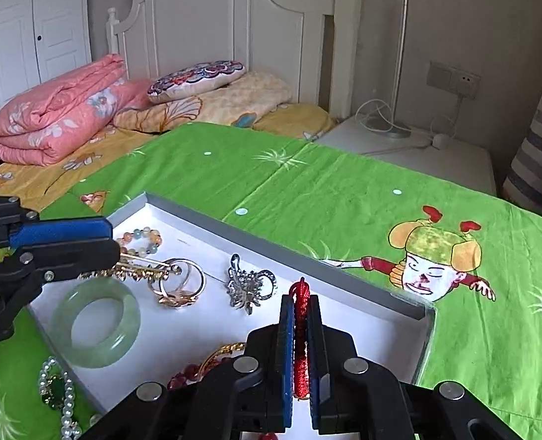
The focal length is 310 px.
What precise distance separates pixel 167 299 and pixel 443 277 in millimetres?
236

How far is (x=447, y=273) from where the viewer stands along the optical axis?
244 millimetres

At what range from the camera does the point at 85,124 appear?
951 millimetres

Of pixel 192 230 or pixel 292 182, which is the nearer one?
pixel 192 230

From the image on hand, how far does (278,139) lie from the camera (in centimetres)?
47.6

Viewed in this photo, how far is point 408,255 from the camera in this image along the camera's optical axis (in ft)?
0.87

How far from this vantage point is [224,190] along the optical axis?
14.22 inches

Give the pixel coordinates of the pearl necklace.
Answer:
(64, 394)

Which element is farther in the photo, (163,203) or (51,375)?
(163,203)

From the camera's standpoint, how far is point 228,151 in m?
0.45

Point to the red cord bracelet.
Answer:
(301, 340)

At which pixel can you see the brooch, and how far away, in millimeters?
[247, 285], 228 millimeters

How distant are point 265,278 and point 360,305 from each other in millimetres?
73

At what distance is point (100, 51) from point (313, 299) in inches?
93.68

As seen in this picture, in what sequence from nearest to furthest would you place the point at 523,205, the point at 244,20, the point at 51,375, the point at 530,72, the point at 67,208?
the point at 51,375, the point at 67,208, the point at 523,205, the point at 530,72, the point at 244,20

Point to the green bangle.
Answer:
(96, 330)

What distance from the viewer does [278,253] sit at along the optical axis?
0.779 feet

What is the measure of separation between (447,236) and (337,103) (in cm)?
88.8

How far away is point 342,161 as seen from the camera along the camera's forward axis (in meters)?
0.41

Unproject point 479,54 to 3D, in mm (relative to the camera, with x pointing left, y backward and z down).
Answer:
(-652, -708, -545)

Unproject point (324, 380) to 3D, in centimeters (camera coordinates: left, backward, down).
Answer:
(-1.4, -7.2, 4.2)

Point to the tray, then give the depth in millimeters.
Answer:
(424, 335), 172 millimeters

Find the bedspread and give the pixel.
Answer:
(493, 349)
